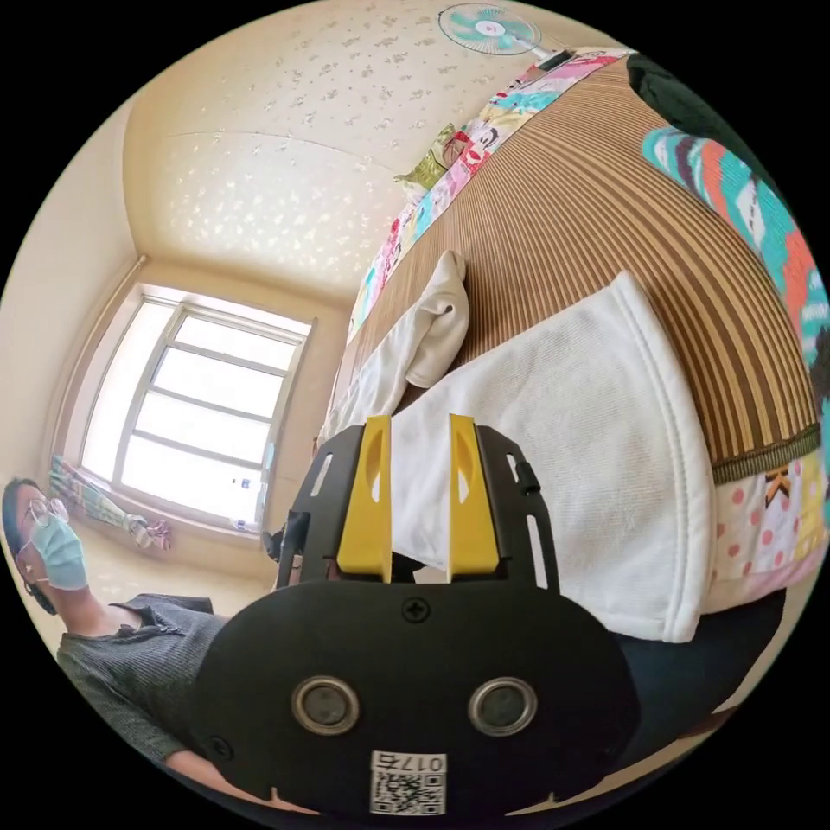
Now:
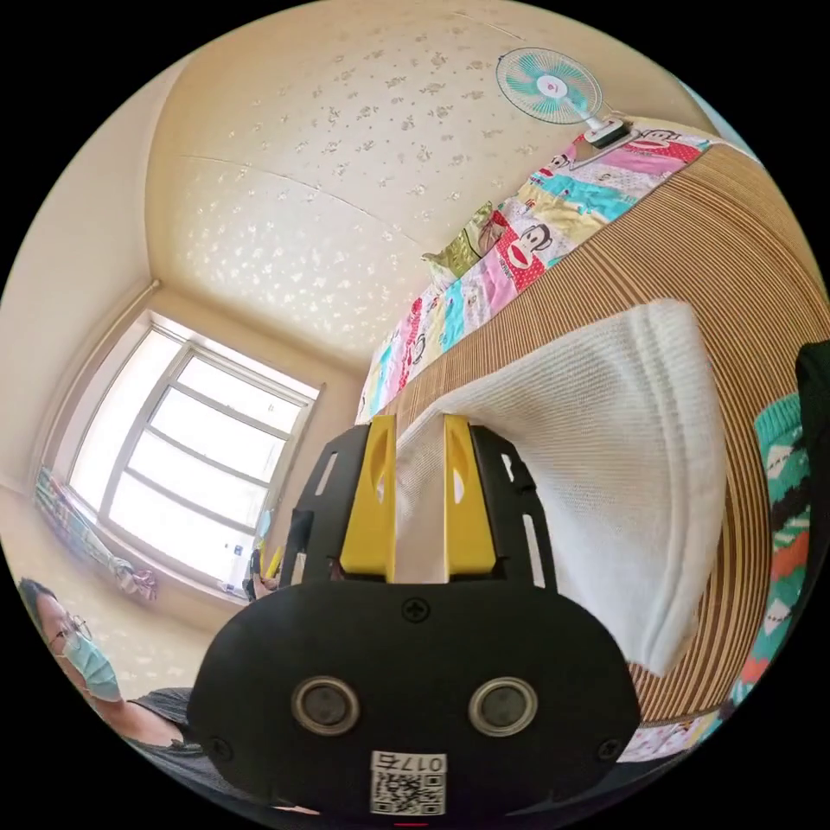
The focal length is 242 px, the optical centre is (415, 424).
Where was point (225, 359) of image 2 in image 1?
[218, 311]
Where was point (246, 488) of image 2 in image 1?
[250, 425]
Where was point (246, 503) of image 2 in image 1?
[251, 440]
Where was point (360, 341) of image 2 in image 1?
[346, 272]
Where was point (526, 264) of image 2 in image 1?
[479, 159]
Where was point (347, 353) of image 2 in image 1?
[335, 285]
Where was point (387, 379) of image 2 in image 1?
[372, 293]
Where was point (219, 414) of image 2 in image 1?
[217, 363]
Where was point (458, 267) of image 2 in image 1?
[427, 180]
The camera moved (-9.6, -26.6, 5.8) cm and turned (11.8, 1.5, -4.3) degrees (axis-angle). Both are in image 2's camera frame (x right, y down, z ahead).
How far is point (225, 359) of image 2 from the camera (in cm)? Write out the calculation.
Match in image 1: (218, 311)
Lens distortion: too large to triangulate
Depth ≈ 201.0 cm
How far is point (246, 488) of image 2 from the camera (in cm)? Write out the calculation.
Match in image 1: (250, 425)
Lens distortion: too large to triangulate
Depth ≈ 181.7 cm
